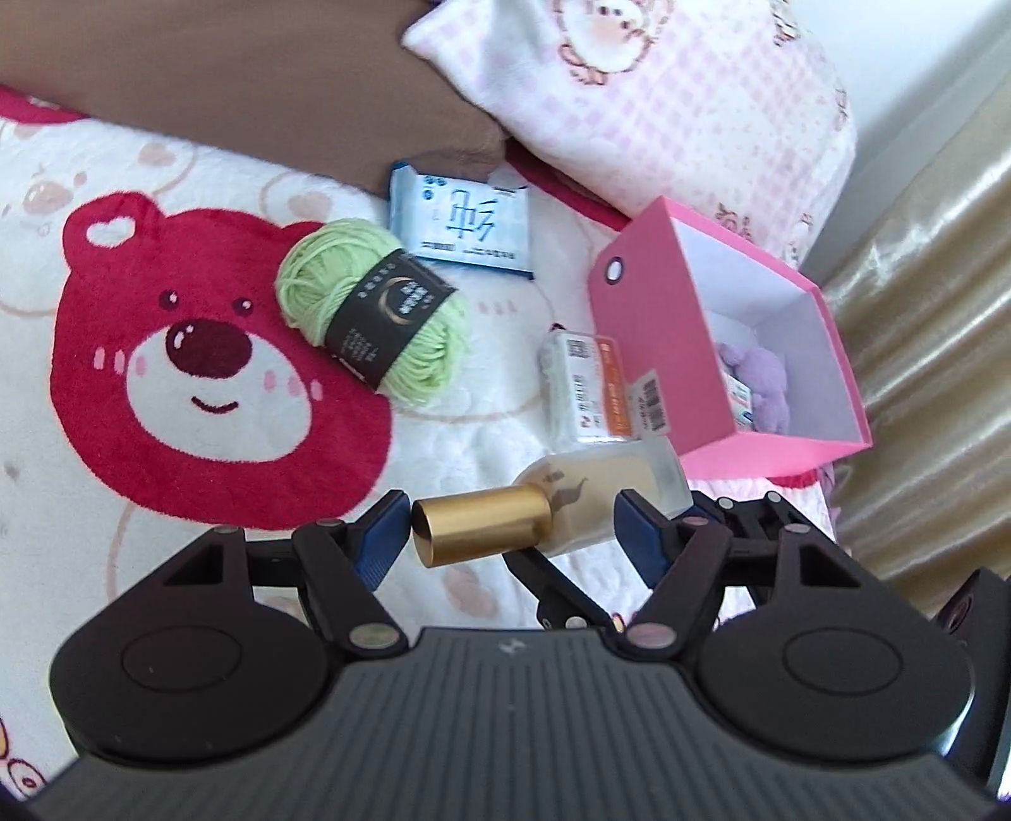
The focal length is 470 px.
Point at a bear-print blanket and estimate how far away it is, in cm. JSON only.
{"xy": [134, 243], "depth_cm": 22.7}
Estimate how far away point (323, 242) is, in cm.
24.0
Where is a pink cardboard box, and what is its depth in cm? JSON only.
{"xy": [679, 283], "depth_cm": 31.8}
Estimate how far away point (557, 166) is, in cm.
40.3
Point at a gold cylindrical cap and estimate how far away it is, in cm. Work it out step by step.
Pixel: (486, 523)
Edges: (477, 491), (487, 555)
Size in pixels = sqrt((487 - 477)**2 + (555 - 491)**2) = 65 px
Actual size ~ 2.1 cm
Distance from the camera = focal length * actual size / size in pixels = 470 * 2.1 / 65 = 15.2 cm
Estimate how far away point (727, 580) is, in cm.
8.8
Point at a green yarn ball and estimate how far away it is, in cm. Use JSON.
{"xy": [324, 266], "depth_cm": 23.5}
